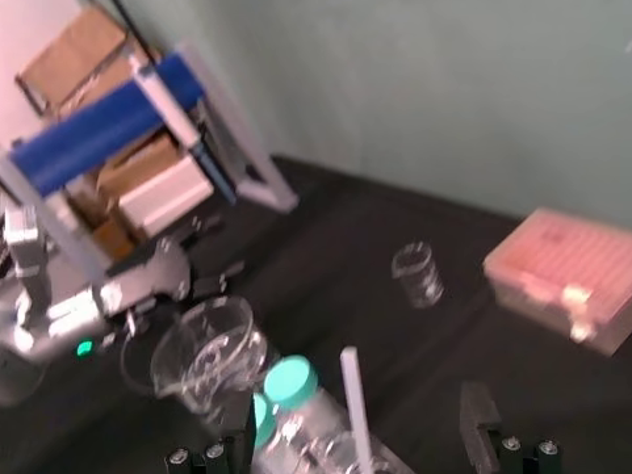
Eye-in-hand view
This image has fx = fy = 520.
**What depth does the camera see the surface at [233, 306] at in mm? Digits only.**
455

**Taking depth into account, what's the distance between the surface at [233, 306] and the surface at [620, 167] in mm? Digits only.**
624

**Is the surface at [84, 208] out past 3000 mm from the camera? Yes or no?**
no

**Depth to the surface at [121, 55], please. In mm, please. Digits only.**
1776

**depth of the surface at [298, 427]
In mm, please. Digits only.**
365

